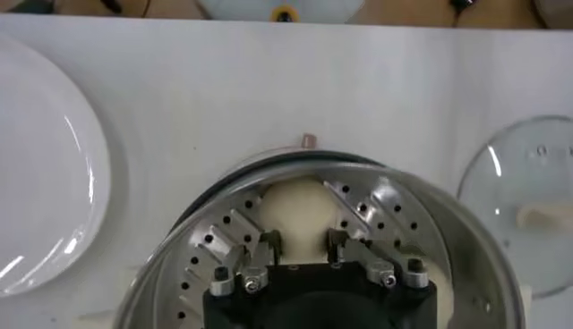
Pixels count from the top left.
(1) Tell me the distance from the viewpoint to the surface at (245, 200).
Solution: 265 mm.
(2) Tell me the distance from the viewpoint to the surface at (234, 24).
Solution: 373 mm.
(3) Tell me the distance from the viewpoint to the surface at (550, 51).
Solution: 439 mm.
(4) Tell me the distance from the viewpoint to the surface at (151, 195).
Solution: 383 mm.
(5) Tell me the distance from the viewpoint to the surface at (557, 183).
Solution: 457 mm.
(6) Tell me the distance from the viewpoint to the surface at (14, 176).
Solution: 358 mm.
